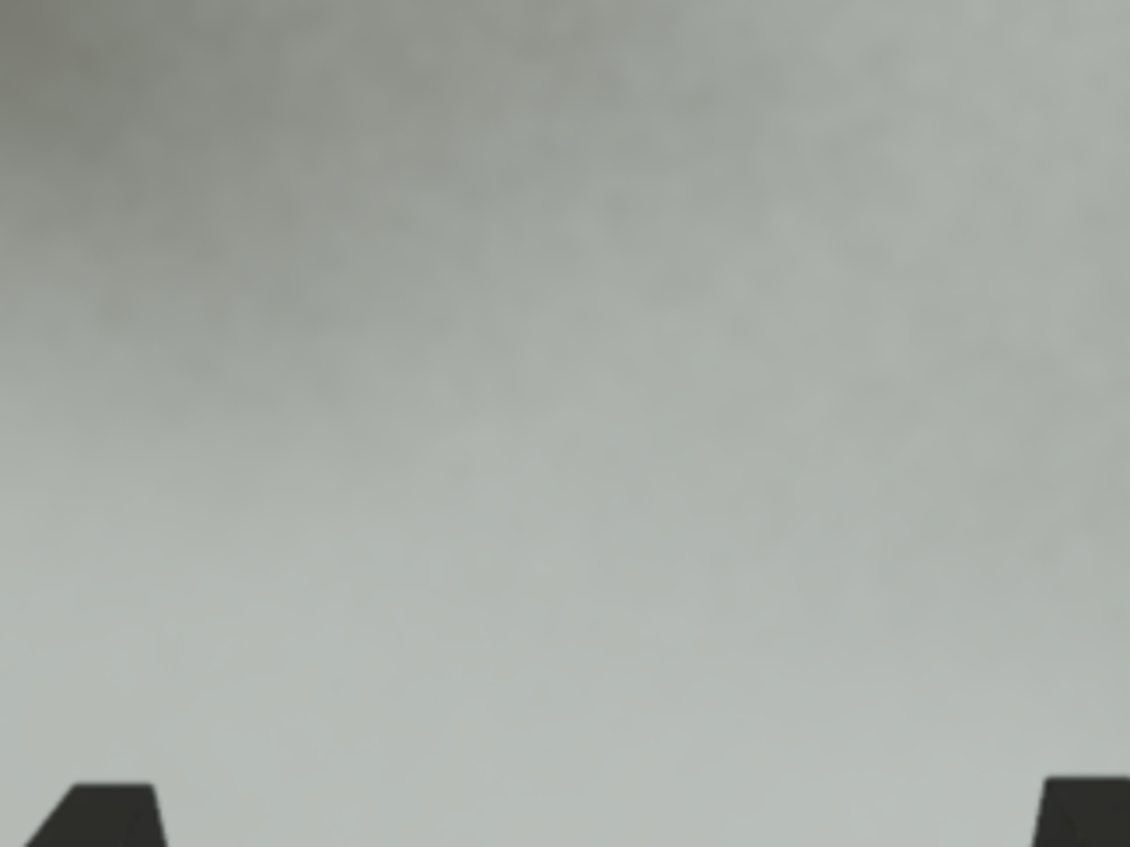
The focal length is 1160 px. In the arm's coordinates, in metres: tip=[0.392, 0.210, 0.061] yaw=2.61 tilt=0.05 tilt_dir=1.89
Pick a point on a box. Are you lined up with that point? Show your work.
Box: at (571, 355)
Where the gripper would land: (568, 422)
Error right in the picture ≈ 0.001 m
Error up in the picture ≈ 0.011 m
Picture right, in the arm's axes = (cos(yaw), sin(yaw)) = (cos(2.61), sin(2.61)) = (-0.862, 0.507)
Picture up, in the arm's axes = (-sin(yaw), cos(yaw)) = (-0.507, -0.862)
Move = error right × picture right + error up × picture up = 0.001 × (-0.862, 0.507) + 0.011 × (-0.507, -0.862) = (-0.006, -0.009) m
Target = tip + move = (0.392, 0.210) + (-0.006, -0.009) = (0.386, 0.201) m
Length of the move = √((-0.006)² + (-0.009)²) = 0.011 m
Lined up (within 0.02 m)? 0.011 < 0.02, so yes
